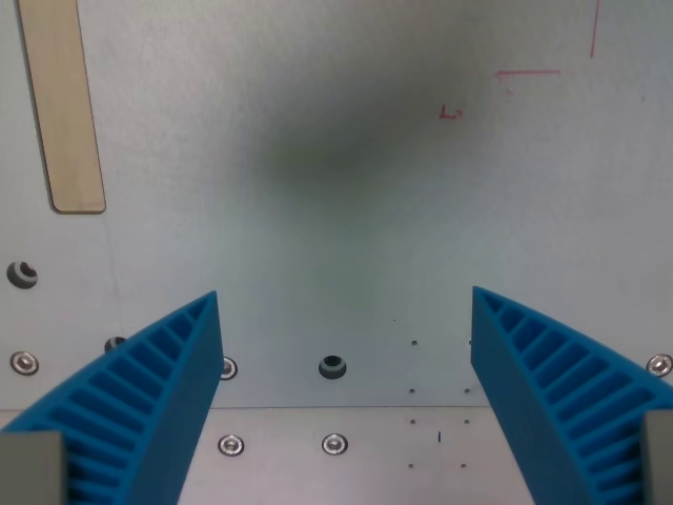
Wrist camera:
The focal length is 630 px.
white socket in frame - no
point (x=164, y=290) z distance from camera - 12 inches
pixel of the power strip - no power strip in view
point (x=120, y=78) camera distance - 10 inches
